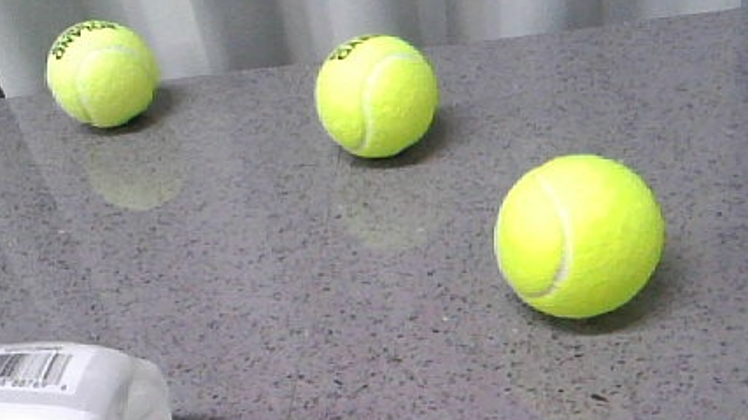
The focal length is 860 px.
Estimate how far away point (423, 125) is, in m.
0.48
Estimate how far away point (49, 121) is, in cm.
60.5
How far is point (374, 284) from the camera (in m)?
0.41
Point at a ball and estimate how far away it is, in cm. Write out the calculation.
Position in the image: (582, 226)
Opposite edges: (494, 236), (664, 236)
Apparent span = 664 - 494 = 170 px
Actual span ~ 6.7 cm
Distance = focal length * actual span / apparent span = 860 * 6.7 / 170 = 33.9 cm
